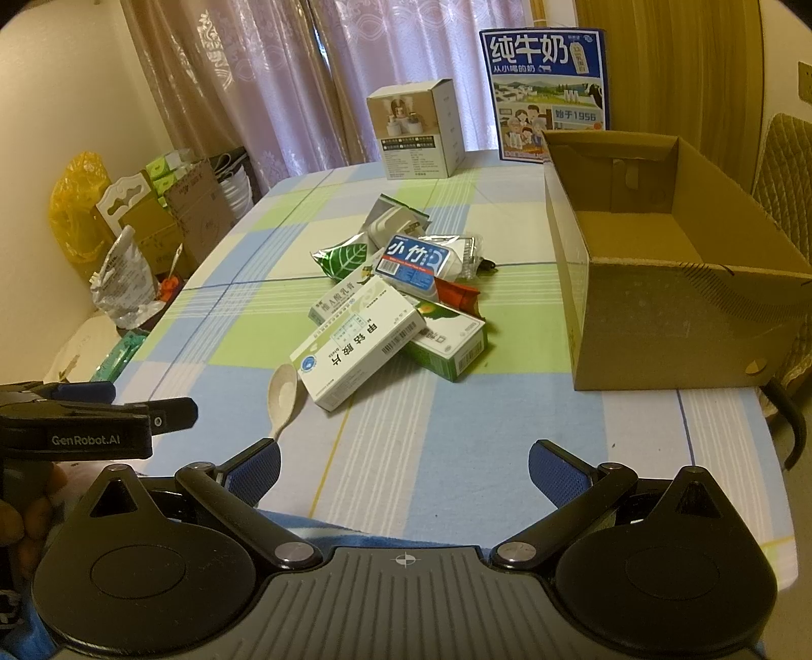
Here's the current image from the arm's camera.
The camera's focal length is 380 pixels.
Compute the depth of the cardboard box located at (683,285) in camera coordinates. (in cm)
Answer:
19.8 centimetres.
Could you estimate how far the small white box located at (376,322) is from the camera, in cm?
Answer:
33.5 centimetres.
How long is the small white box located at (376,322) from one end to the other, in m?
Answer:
0.119 metres.
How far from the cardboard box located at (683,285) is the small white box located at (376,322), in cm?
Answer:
25.1 centimetres.
